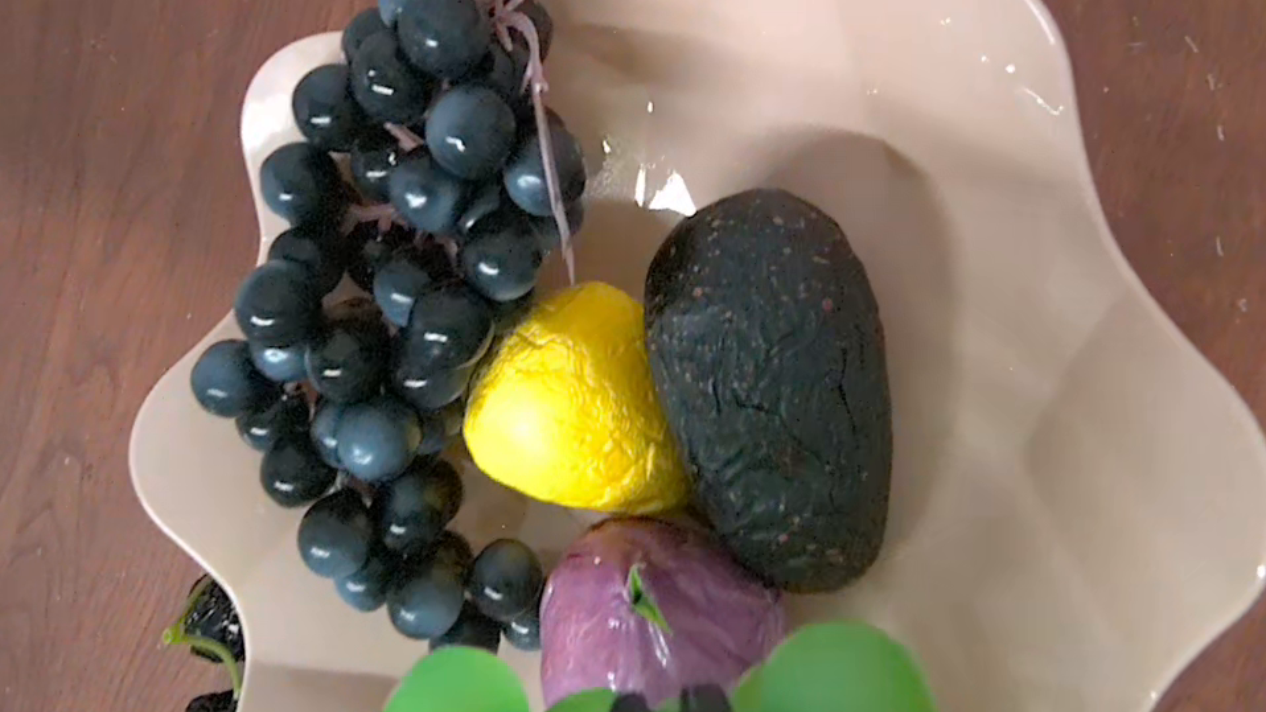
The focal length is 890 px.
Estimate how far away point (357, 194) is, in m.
0.22
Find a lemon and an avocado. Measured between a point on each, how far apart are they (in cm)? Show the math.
Lemon: at (564, 422), depth ~ 20.8 cm
Avocado: at (767, 338), depth ~ 18.5 cm
Difference in the image plane ~ 4.9 cm
Depth difference = 20.8 - 18.5 = 2.3 cm
Straight-line distance = sqrt(difference in the image plane**2 + depth difference**2) = sqrt(4.9**2 + 2.3**2) = 5.4 cm
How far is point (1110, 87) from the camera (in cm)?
22.7
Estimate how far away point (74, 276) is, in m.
0.34
